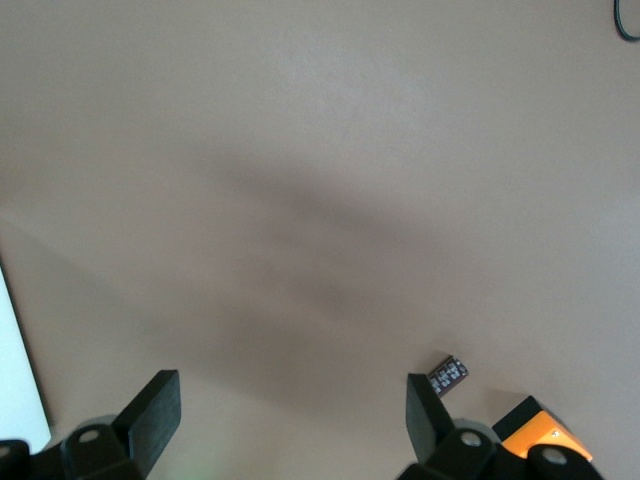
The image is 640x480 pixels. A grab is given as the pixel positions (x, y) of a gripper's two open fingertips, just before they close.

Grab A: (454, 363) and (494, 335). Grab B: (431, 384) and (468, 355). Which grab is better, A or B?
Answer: B

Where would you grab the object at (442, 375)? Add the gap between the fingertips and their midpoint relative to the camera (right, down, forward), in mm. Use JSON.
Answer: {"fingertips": [[444, 397], [455, 344]], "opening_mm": 85, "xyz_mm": [173, 176, 523]}

